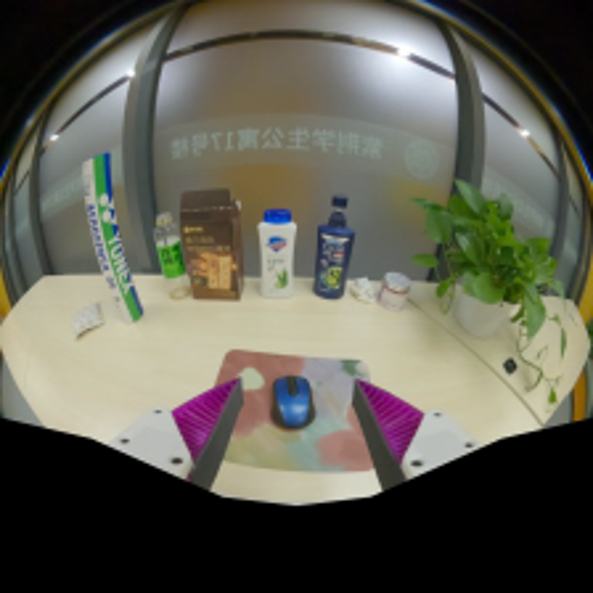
[request] what depth is the brown box @ (213, 244) at
A: 12.0 cm B: 23.2 cm C: 45.0 cm
[reply] C
[request] i need the depth for the spot at pixel (125, 385)
A: 16.2 cm B: 31.1 cm
[reply] B
[request] What's the as-the-crow-flies distance from the green-and-white tube @ (112, 244) to the brown box @ (213, 244)?
A: 15.3 cm B: 22.3 cm C: 32.6 cm
[reply] B
[request] depth of the dark bottle @ (334, 247)
A: 87.9 cm B: 47.4 cm
[reply] B
[request] How do the mottled mouse mat @ (266, 446) and the green bottle @ (168, 258) compare, which is closer to the camera?
A: the mottled mouse mat B: the green bottle
[reply] A
